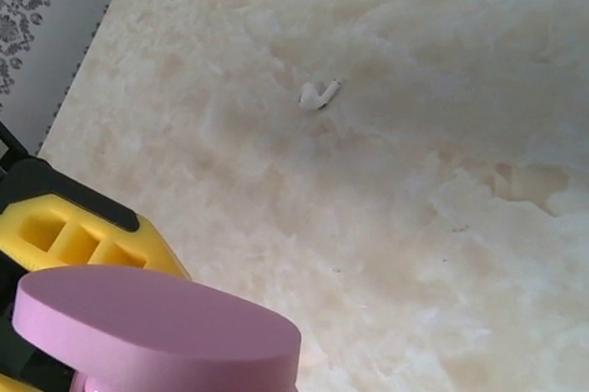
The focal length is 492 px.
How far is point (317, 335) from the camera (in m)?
0.34
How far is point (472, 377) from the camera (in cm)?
28.0
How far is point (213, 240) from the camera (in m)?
0.41
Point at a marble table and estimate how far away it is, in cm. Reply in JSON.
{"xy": [441, 202], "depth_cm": 30.9}
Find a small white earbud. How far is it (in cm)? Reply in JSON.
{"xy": [314, 96], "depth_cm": 37.8}
